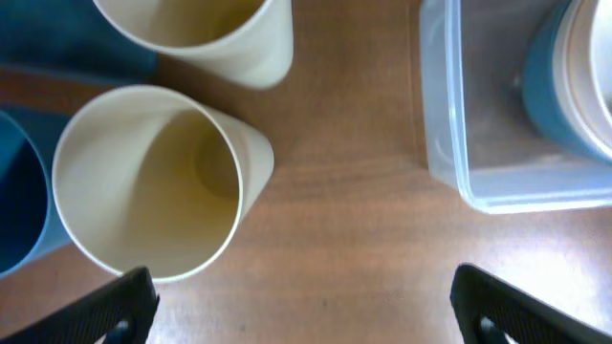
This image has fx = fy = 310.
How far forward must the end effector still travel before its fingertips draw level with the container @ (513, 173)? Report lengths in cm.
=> 19.4 cm
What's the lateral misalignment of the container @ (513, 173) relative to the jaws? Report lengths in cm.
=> Right 19.8 cm
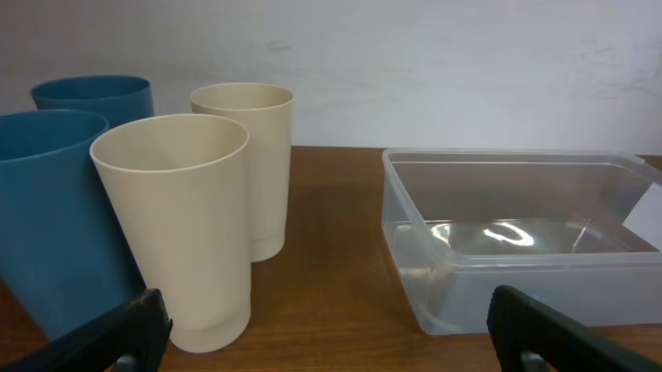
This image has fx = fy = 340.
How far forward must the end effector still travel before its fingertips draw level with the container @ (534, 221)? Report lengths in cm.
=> 31.2 cm
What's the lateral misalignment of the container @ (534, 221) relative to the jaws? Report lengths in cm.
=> Right 27.2 cm
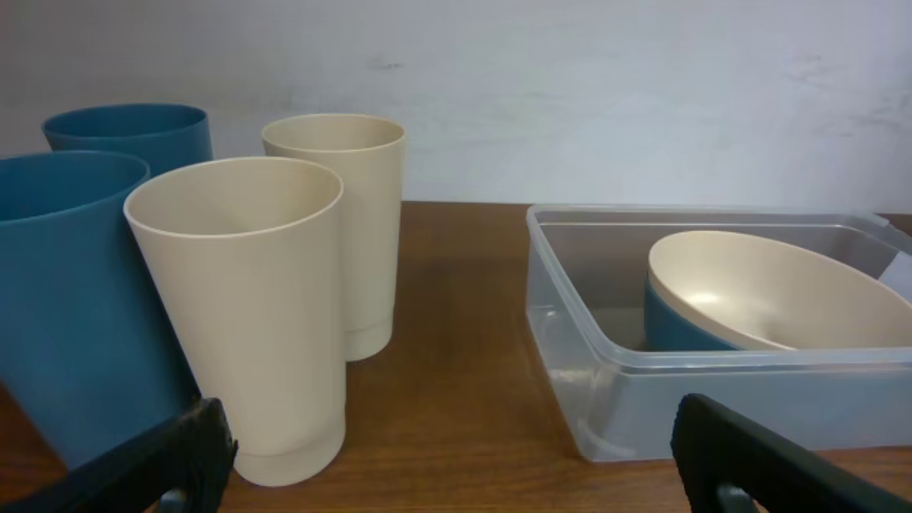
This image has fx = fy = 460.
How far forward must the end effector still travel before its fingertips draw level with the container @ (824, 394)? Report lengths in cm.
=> 12.7 cm
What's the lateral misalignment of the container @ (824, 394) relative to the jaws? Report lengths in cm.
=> Right 20.7 cm
